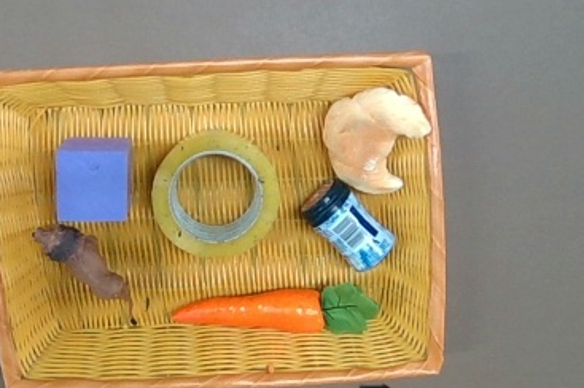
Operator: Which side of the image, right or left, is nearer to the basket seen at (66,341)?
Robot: left
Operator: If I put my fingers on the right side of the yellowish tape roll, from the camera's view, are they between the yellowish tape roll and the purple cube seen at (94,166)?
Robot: no
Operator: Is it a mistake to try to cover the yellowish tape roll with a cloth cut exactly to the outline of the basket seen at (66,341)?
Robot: no
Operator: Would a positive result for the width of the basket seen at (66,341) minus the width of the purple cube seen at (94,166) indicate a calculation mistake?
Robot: no
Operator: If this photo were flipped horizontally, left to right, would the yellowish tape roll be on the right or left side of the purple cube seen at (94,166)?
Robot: left
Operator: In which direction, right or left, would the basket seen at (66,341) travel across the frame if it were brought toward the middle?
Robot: right
